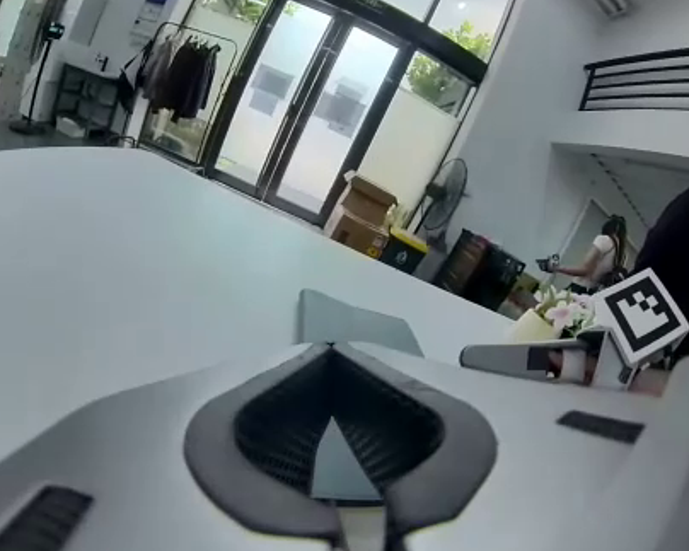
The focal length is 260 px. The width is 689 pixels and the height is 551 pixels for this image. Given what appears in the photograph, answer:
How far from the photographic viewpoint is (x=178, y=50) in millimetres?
1474

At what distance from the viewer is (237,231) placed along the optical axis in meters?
0.38

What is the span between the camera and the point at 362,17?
1823mm

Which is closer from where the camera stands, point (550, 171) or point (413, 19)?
point (413, 19)

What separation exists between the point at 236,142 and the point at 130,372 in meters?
2.90

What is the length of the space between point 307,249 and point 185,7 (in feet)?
10.70

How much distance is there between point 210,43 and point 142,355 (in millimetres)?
3013

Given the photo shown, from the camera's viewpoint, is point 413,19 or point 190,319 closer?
point 190,319

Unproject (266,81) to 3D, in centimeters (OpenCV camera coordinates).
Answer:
(-80.8, -200.4, 212.0)

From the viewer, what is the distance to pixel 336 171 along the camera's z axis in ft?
8.77

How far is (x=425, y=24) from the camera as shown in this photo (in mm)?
1881

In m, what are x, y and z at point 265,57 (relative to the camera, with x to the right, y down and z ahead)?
(-0.820, -2.241, 1.991)

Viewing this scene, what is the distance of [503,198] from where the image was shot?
2668 millimetres

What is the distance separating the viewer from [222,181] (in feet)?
8.48

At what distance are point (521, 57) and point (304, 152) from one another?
2.72m

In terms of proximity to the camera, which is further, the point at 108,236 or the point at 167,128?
the point at 167,128

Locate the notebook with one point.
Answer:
(358,323)

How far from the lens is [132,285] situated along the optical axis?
0.20 metres
